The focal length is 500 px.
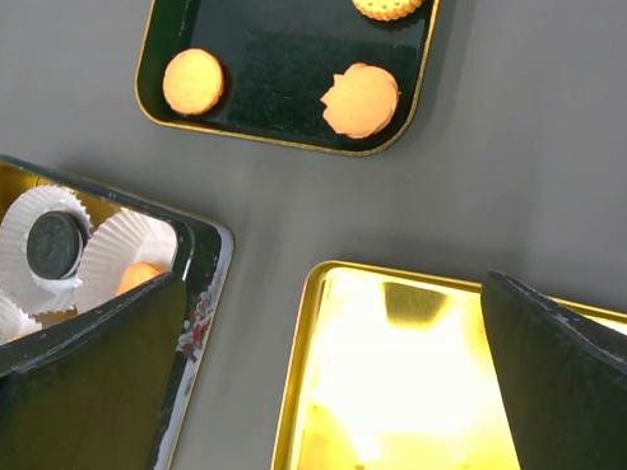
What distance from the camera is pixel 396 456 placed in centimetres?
26.6

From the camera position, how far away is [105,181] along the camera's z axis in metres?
0.352

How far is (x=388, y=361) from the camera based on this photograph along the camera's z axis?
0.270 m

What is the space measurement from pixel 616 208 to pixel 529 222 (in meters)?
0.041

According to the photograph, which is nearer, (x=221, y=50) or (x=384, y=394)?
(x=384, y=394)

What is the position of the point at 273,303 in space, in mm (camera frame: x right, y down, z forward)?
(-23, 40, 299)

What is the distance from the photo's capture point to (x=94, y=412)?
0.098 metres

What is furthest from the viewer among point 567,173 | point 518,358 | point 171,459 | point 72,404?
point 171,459

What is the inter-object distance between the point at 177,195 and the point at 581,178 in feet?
0.783

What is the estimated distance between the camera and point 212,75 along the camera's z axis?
1.016 ft

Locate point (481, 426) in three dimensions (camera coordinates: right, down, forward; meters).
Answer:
(0.085, 0.097, 0.251)

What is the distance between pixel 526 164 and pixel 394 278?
0.299 ft

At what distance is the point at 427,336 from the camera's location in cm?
26.3

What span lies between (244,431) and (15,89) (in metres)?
0.310

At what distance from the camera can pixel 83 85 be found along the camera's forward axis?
0.366 m

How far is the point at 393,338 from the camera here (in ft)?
0.886

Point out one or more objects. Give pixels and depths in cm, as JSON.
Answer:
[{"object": "black sandwich cookie", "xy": [54, 243], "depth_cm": 34.2}, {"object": "gold lid", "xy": [446, 390], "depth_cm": 25.8}]

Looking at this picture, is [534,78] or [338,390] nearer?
[534,78]
